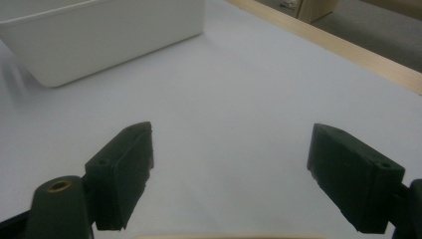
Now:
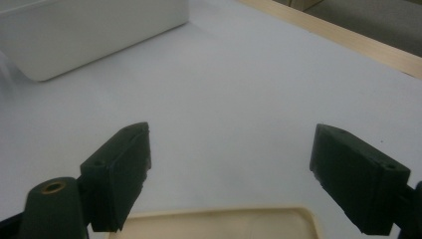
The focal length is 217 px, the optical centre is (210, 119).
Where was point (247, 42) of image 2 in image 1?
[261, 56]
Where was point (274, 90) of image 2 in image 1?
[289, 108]
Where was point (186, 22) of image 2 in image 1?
[200, 33]
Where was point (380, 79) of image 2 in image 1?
[398, 102]
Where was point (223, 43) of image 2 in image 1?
[237, 56]
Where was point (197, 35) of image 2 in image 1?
[211, 47]
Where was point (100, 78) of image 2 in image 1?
[111, 86]
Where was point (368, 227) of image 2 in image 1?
on the gripper
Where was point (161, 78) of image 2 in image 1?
[174, 89]
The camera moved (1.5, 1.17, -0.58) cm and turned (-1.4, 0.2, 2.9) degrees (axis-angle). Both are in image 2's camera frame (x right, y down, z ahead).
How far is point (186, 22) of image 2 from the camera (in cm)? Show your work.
Same point in image 1: (200, 33)
Lens distortion: small
Without the rotation = (200, 33) rotated by (1.4, -0.2, -2.9) degrees = (195, 27)
Parallax in x = 195 - 186 = 9 px, too small to triangulate
Depth by eye ≈ 38.4 cm
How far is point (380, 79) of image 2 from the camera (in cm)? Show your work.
Same point in image 1: (398, 102)
Lens distortion: small
Without the rotation = (398, 102) rotated by (1.4, -0.2, -2.9) degrees = (396, 87)
Parallax in x = 396 - 380 = 16 px
Pixels from centre = 396 - 210 = 186 px
Depth = (focal length * move right - pixels from centre * move ahead) / parallax = (217 * 1.5 - 186 * (-0.58)) / 16 = (325.5 - (-107.88)) / 16 = 433.38 / 16 = 27.1 cm
